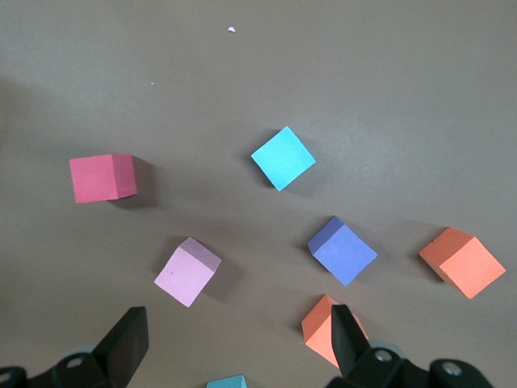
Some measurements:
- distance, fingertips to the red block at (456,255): 350 millimetres
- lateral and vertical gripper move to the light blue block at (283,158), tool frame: right 42 millimetres, then up 79 millimetres
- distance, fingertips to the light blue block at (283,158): 258 millimetres
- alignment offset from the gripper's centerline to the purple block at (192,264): left 77 millimetres, then down 61 millimetres
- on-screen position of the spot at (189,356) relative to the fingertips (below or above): below
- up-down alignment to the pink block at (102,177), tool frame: up 54 millimetres
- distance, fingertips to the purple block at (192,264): 266 millimetres
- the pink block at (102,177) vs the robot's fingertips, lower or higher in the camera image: higher
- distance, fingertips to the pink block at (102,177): 323 millimetres
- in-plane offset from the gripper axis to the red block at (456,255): right 264 millimetres, then down 43 millimetres
